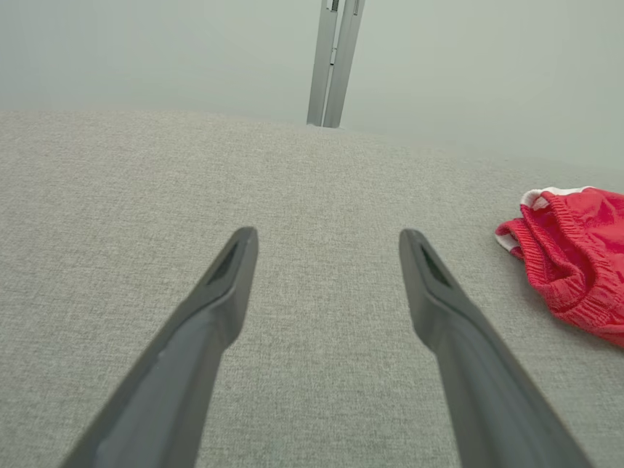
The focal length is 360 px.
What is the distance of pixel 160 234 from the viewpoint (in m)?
0.247

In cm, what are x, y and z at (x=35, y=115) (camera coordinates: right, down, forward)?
(-29.5, -12.6, 36.7)

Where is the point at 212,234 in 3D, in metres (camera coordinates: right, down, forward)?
(-0.071, 0.000, 0.254)

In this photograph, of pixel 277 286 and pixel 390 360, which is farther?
pixel 277 286

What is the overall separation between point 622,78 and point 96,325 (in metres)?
1.073

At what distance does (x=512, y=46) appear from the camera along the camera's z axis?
0.700 m

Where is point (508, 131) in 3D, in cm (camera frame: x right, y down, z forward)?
(46.7, -24.6, 82.2)

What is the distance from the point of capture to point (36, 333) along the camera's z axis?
185 millimetres

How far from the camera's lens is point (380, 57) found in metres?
0.702

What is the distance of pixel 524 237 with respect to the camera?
0.261 metres

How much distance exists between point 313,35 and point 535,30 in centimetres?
45.3

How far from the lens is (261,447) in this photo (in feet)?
0.539

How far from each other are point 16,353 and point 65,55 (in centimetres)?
71.5

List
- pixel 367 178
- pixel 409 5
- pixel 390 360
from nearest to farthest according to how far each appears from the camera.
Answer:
pixel 390 360 < pixel 367 178 < pixel 409 5

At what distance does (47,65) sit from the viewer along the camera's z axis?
0.671 meters

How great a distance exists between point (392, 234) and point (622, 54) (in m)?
0.851

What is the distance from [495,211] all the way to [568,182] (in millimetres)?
175

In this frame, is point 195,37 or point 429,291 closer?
point 429,291

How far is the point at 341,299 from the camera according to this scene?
8.91 inches

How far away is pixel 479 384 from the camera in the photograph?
6.3 cm

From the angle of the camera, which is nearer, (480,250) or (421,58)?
(480,250)

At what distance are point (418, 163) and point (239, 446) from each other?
325 millimetres

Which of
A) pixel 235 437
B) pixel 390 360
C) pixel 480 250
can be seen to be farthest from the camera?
pixel 480 250
